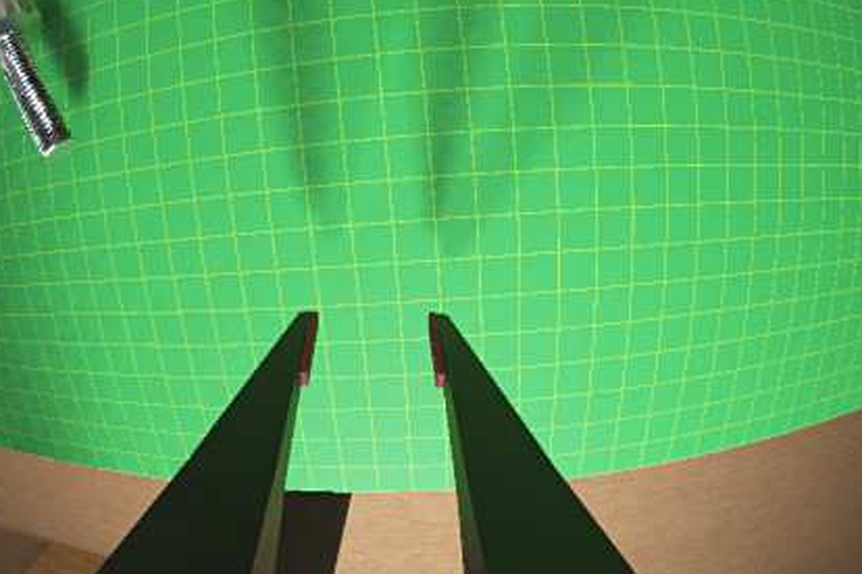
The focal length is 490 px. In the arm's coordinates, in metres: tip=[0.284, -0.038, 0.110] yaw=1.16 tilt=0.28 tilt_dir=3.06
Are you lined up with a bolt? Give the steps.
Bolt: pixel (5, 40)
Where the gripper would land: (378, 301)
Gap right in the picture ~ -0.099 m
Gap up in the picture ~ 0.072 m
Picture right, in the arm's axes = (cos(yaw), sin(yaw)) = (cos(1.16), sin(1.16)) = (0.399, 0.917)
Picture up, in the arm's axes = (-sin(yaw), cos(yaw)) = (-0.917, 0.399)
Move = gap right * picture right + gap up * picture up = -0.099 * (0.399, 0.917) + 0.072 * (-0.917, 0.399) = (-0.106, -0.062) m
Goal = tip + move = (0.284, -0.038) + (-0.106, -0.062) = (0.178, -0.100) m
Length of the move = sqrt((-0.106)**2 + (-0.062)**2) = 0.123 m
Lined up (within 0.02 m)? 0.123 >= 0.02, so no
